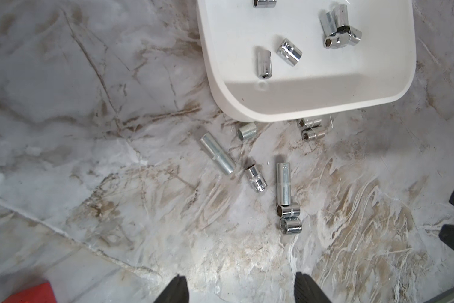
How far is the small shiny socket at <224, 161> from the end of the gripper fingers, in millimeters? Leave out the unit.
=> 136
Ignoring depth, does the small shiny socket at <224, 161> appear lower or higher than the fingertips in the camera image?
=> higher
